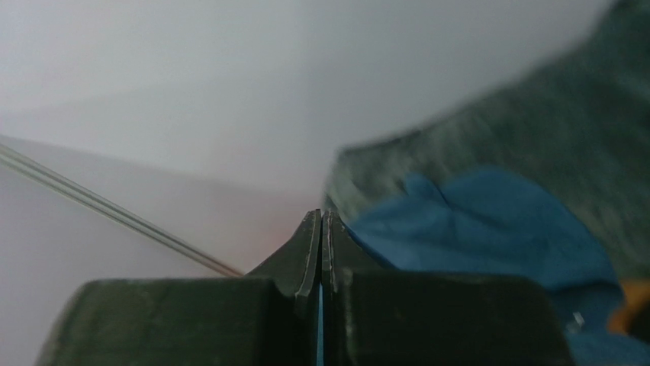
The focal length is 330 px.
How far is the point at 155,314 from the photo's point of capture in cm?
3.2

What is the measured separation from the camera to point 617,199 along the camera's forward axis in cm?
38.6

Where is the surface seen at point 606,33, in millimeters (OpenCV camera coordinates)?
(396, -204, 453)

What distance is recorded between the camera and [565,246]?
1.375 ft

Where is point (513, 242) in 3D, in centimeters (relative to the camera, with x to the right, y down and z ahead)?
(26.1, 8.3, 44.3)

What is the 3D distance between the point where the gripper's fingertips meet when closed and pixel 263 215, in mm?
781

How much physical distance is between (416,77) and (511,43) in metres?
0.157

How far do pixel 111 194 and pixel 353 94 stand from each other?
72.9 cm

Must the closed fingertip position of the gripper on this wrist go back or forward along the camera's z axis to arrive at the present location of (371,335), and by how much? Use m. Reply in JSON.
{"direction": "back", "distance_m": 0.119}

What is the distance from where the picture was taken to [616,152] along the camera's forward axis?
406mm

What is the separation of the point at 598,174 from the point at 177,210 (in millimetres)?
926

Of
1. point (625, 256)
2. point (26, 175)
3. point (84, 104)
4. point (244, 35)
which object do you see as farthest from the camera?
point (26, 175)

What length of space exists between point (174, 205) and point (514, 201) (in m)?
0.826

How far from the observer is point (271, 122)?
701 millimetres

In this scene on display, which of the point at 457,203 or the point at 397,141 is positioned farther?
the point at 397,141

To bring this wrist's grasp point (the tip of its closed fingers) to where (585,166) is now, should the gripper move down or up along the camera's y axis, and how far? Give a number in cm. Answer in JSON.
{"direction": "up", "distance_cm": 3.6}

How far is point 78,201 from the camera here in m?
0.865

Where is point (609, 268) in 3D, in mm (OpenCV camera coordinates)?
(357, 108, 404)

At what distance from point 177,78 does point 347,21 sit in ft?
1.164

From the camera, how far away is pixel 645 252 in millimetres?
385

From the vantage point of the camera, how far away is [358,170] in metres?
0.681

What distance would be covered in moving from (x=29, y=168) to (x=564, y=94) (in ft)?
3.719

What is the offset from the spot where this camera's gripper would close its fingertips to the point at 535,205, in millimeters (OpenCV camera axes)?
(288, 16, 288)

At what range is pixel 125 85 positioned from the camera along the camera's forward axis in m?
0.678

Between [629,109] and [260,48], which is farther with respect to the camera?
[260,48]

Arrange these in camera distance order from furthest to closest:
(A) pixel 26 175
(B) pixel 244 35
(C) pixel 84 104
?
(A) pixel 26 175
(C) pixel 84 104
(B) pixel 244 35

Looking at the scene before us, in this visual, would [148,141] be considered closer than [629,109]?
No
